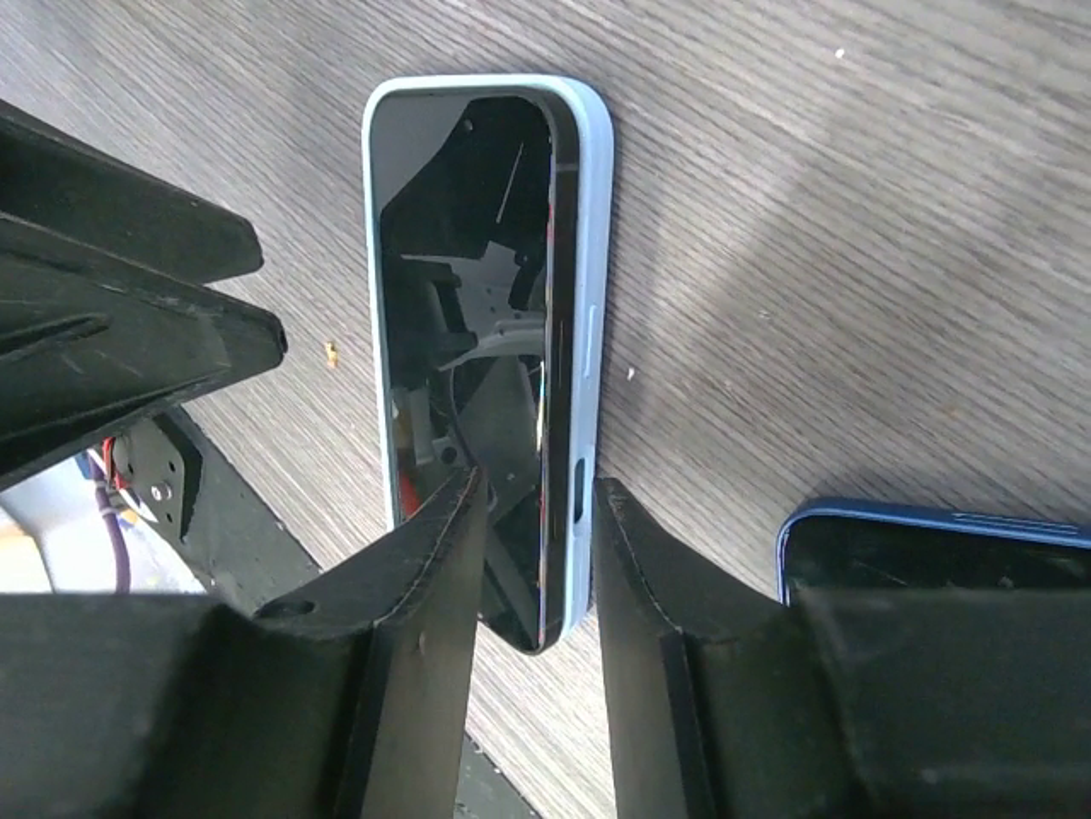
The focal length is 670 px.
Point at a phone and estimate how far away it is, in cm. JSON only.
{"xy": [490, 166], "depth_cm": 15.2}
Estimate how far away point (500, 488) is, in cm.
17.9
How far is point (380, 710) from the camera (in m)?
0.06
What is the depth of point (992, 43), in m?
0.10
